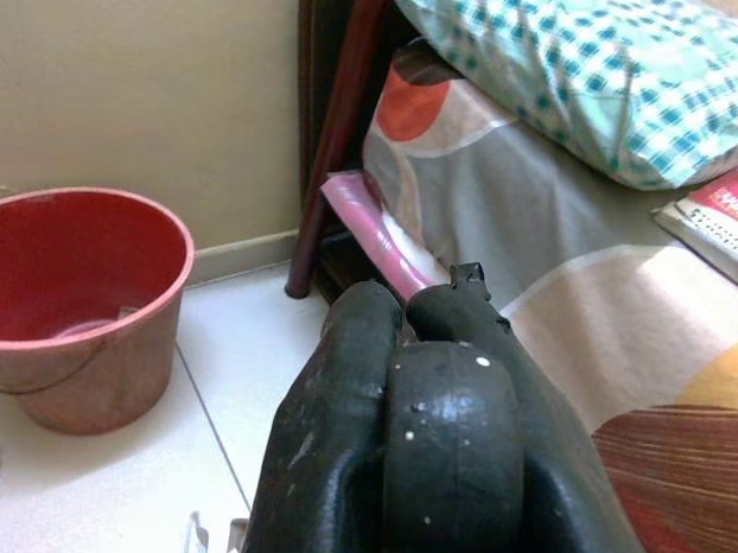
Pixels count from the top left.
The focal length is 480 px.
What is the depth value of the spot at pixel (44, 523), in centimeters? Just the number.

65

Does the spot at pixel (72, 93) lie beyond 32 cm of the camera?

yes

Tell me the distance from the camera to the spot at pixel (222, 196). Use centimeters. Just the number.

85

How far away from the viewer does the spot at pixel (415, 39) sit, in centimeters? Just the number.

63

